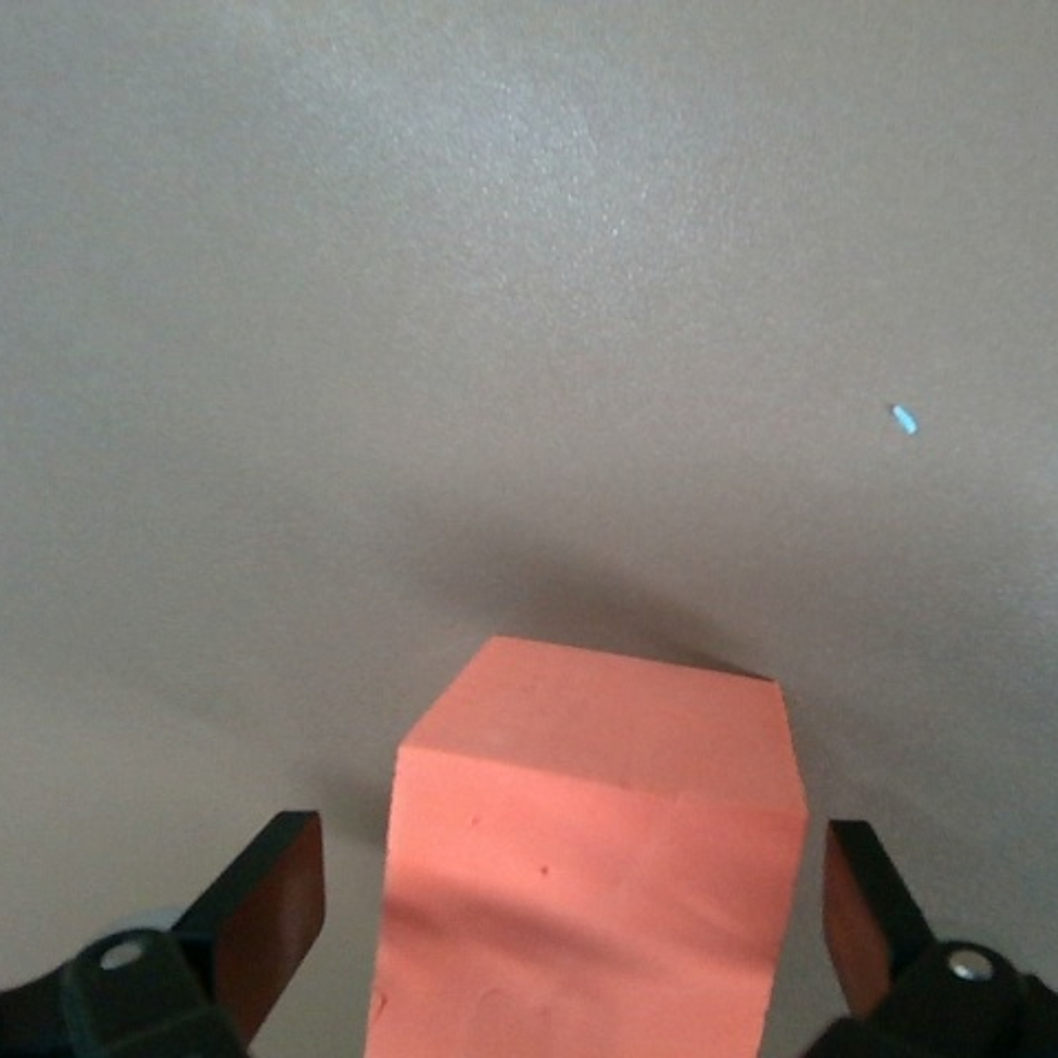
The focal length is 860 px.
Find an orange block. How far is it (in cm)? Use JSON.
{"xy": [600, 814], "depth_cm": 12.7}
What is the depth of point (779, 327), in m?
0.170
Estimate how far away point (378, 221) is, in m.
0.173
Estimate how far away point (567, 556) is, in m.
0.182
